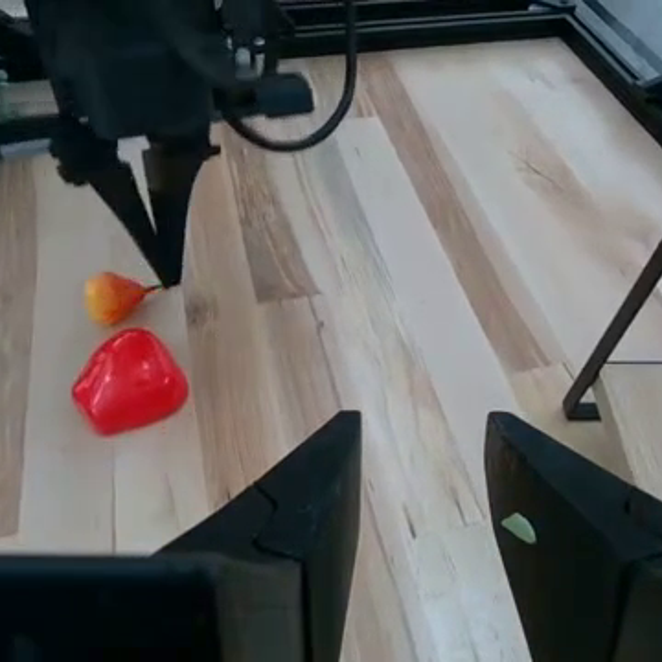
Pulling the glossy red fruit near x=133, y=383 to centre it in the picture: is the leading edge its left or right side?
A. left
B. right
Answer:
B.
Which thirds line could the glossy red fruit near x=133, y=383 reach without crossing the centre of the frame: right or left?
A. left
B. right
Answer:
A.
